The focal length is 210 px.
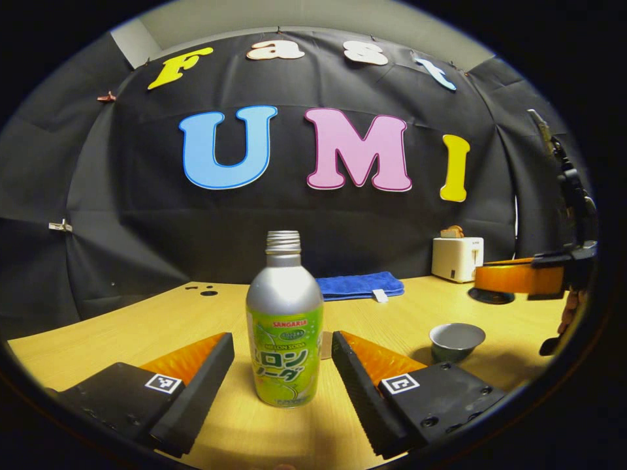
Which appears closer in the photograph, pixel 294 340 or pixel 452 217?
pixel 294 340

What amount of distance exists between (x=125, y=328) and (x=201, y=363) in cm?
37.5

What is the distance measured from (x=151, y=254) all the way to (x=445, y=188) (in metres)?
1.155

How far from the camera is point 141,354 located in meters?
0.188

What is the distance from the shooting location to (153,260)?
0.602 m

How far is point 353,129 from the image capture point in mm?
597

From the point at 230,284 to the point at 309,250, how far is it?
31.8 cm

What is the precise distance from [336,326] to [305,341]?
0.919ft

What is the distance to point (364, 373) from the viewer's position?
87 millimetres

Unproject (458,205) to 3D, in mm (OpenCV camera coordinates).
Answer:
(614, -137, 717)

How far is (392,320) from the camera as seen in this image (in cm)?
39.5

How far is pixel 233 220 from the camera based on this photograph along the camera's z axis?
2.063 feet

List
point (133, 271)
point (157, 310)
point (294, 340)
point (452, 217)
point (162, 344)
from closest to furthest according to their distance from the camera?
point (294, 340), point (162, 344), point (157, 310), point (133, 271), point (452, 217)

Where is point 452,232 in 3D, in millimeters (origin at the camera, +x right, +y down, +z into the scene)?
(540, -12, 674)

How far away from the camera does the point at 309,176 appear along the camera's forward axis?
0.617 m

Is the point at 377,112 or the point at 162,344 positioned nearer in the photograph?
the point at 162,344

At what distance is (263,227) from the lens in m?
0.648

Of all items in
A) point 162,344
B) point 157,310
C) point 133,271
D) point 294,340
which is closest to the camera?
point 294,340

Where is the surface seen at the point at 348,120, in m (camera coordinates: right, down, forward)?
(0.130, -0.427, 0.591)

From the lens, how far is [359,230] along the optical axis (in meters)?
0.693

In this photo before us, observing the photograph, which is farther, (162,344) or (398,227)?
(398,227)

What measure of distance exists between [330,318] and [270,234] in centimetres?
35.6

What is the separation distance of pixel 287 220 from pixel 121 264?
0.630 m
